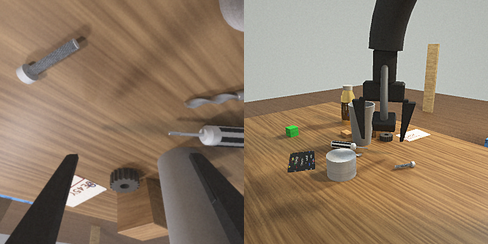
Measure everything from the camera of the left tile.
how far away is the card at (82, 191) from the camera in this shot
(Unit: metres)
Around 0.198m.
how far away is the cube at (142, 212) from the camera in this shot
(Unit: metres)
Around 0.157m.
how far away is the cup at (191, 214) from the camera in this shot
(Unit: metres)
Around 0.099m.
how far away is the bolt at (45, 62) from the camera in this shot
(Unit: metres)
Around 0.083m.
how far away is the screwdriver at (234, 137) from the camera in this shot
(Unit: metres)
Around 0.118m.
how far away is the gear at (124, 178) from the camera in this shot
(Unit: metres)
Around 0.156m.
